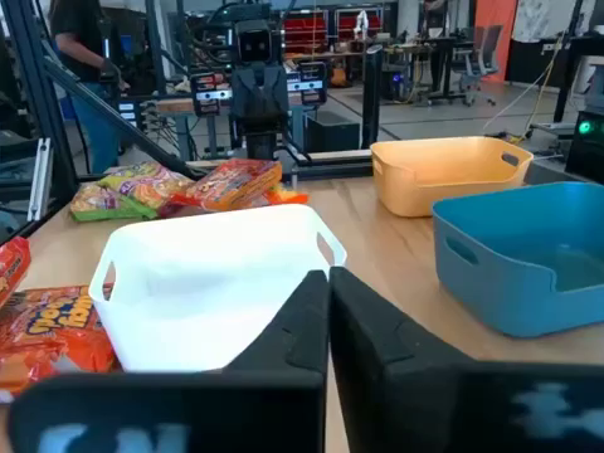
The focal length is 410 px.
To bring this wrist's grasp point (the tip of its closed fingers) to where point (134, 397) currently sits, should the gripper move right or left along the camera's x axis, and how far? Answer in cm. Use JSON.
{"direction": "left", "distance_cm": 1.9}

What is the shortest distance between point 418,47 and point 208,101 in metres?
5.17

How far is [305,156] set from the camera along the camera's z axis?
2.587 feet

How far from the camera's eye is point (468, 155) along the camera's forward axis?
0.67 meters

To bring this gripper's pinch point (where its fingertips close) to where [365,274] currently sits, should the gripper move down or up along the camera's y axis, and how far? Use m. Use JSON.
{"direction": "down", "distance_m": 0.034}

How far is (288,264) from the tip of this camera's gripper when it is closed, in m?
0.33

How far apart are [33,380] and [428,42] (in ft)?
18.43

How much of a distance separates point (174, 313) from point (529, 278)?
1.002 ft

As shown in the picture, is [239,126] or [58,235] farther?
[239,126]

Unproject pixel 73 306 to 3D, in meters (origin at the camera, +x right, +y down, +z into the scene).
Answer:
(-0.202, 0.070, 0.350)

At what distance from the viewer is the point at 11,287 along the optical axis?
0.33 meters

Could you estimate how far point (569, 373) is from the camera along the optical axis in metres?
0.04

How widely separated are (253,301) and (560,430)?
1.240 feet

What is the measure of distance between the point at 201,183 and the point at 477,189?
391 mm

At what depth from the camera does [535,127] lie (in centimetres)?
396.7

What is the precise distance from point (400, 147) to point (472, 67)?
214.20 inches

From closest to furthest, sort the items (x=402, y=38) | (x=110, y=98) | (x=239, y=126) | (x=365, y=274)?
(x=365, y=274) → (x=239, y=126) → (x=110, y=98) → (x=402, y=38)

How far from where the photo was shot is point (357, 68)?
18.860 feet

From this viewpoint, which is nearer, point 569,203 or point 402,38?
point 569,203

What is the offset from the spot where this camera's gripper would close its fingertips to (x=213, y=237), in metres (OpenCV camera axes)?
(-0.092, -0.008, 0.286)

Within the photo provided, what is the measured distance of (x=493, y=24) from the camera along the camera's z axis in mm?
4943

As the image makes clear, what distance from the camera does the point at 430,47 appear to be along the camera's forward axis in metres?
5.11

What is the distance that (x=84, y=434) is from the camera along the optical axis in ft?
0.12

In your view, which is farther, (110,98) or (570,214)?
(110,98)

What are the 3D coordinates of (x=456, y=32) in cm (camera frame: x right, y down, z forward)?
(189.2, -239.9, 510.5)

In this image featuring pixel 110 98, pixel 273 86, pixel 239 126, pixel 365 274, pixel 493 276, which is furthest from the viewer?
pixel 110 98

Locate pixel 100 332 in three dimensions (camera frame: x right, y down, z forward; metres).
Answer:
(-0.162, 0.085, 0.319)
